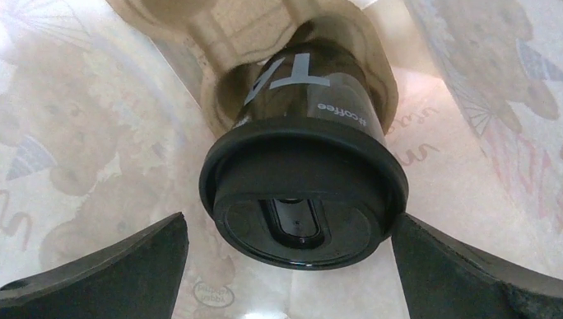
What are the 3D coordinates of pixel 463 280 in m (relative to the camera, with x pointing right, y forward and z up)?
(0.045, 0.084, -0.030)

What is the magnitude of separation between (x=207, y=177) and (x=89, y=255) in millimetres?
57

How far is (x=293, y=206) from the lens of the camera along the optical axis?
0.141 meters

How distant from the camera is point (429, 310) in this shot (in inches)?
4.16

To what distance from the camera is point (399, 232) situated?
0.444 ft

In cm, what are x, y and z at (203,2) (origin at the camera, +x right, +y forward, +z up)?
(-4.4, 20.6, 8.9)

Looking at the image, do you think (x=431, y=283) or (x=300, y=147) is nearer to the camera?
(x=431, y=283)

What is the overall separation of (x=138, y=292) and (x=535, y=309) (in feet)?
0.315

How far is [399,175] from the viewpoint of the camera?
0.137 meters

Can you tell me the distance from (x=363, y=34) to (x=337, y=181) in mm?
123

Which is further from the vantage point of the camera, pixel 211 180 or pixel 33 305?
pixel 211 180

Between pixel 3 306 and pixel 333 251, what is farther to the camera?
pixel 333 251

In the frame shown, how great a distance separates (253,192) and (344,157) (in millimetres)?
36

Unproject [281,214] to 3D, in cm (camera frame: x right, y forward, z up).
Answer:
(0.0, 14.7, -2.3)

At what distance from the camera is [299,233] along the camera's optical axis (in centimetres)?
15.4

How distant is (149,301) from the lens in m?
0.109

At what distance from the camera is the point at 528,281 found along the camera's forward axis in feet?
0.244

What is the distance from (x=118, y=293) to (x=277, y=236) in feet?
0.247

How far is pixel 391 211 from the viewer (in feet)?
0.462

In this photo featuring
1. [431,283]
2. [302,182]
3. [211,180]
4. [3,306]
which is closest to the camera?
[3,306]

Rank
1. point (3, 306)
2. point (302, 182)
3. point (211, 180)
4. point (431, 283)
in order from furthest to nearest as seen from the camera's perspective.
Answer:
point (211, 180), point (302, 182), point (431, 283), point (3, 306)

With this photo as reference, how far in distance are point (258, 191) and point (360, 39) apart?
132mm

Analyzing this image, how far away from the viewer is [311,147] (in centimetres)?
13.2
